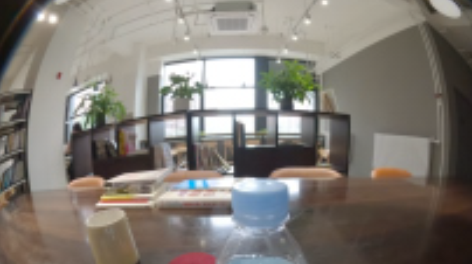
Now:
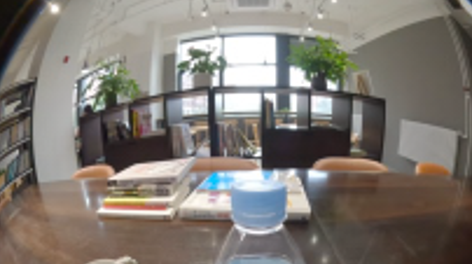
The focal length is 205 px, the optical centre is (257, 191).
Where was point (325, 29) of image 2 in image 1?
[302, 50]
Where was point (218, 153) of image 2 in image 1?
[195, 169]
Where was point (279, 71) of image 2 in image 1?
[257, 93]
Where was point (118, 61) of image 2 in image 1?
[104, 81]
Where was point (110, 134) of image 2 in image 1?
[99, 152]
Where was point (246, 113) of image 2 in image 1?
[221, 134]
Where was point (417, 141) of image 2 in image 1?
[390, 153]
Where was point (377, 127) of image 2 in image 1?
[343, 141]
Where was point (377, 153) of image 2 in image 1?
[343, 165]
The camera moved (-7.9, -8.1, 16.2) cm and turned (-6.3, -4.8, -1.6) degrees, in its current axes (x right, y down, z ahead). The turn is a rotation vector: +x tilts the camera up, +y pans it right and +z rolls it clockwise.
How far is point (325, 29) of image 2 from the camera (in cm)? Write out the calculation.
Same point in image 1: (302, 50)
Lens distortion: too large to triangulate
Estimated depth ~ 409.1 cm
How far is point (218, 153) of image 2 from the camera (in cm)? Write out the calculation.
Same point in image 1: (195, 169)
Lens distortion: small
Corrected for the turn = (195, 169) rotated by (6.3, 4.8, 1.6) degrees = (213, 145)
Disparity in y = 145 - 153 = -8 px, too small to triangulate
Estimated depth ~ 154.0 cm
